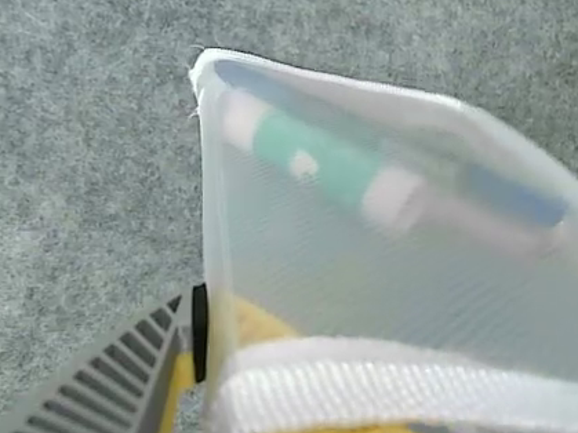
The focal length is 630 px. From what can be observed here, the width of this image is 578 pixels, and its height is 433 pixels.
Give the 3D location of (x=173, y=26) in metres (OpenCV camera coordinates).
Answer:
(-0.051, -0.083, 0.270)

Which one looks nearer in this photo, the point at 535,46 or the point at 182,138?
the point at 182,138

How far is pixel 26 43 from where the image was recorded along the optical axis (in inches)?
10.10

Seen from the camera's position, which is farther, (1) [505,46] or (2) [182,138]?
(1) [505,46]

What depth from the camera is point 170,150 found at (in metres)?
0.273

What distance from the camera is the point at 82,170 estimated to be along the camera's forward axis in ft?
0.869

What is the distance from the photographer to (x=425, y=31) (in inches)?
11.67

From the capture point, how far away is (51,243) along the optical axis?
264mm

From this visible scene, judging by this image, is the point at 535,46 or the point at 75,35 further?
the point at 535,46

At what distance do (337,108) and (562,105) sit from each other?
0.379 ft

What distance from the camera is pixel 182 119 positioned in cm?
27.3

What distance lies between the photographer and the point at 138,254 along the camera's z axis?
10.74 inches

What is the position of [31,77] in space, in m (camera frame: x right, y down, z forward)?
(-0.109, -0.059, 0.258)

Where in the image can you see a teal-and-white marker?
[323,160]

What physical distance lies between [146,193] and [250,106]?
0.059 meters

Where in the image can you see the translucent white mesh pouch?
(400, 297)

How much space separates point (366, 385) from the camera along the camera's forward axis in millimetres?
96

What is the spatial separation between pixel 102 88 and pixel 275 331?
190 millimetres

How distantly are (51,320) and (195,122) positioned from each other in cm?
10.7
